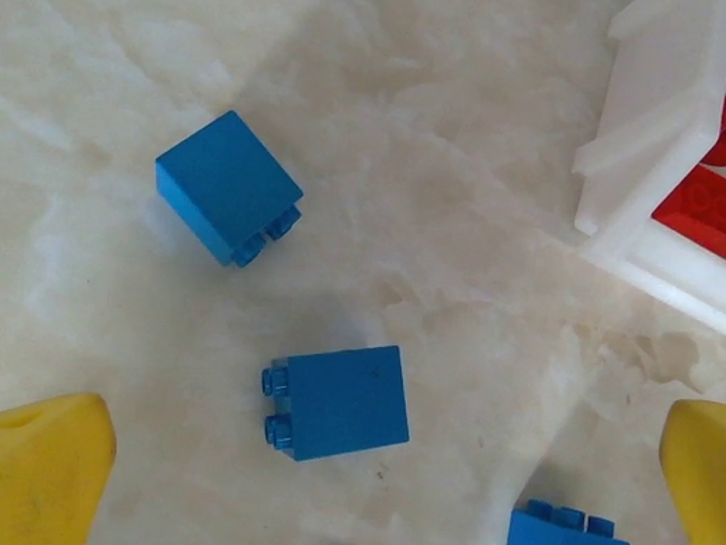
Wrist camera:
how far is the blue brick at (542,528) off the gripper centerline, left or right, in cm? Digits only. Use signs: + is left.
-5.8

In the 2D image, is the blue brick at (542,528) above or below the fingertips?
below

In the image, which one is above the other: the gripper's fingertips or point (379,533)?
the gripper's fingertips

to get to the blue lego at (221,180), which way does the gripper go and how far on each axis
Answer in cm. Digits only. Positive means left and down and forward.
+5.4, -0.5, +9.9

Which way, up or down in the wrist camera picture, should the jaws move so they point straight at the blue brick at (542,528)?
down

